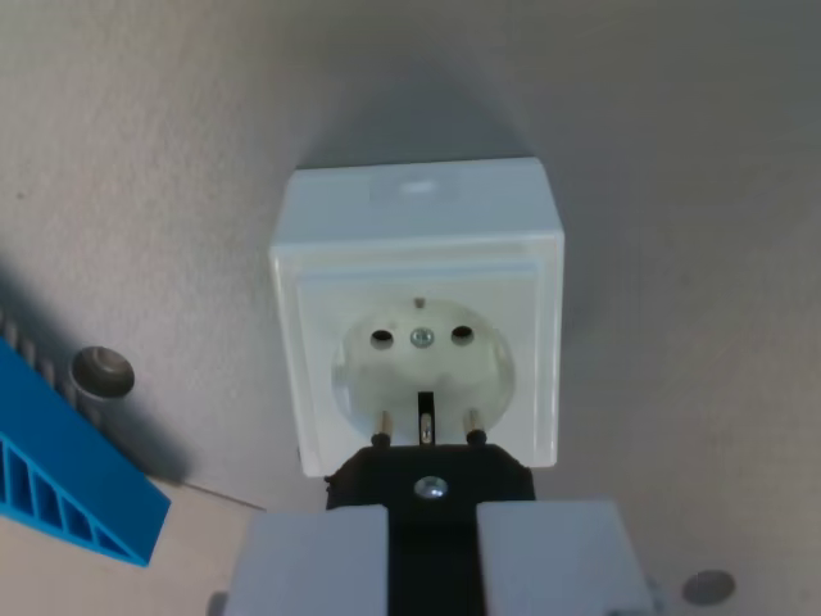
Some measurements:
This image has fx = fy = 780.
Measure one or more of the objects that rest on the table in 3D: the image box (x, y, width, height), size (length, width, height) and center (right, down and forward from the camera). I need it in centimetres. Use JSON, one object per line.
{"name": "white power socket", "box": [271, 158, 292, 318], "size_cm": [5.9, 5.9, 5.0], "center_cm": [0.3, 0.0, 19.0]}

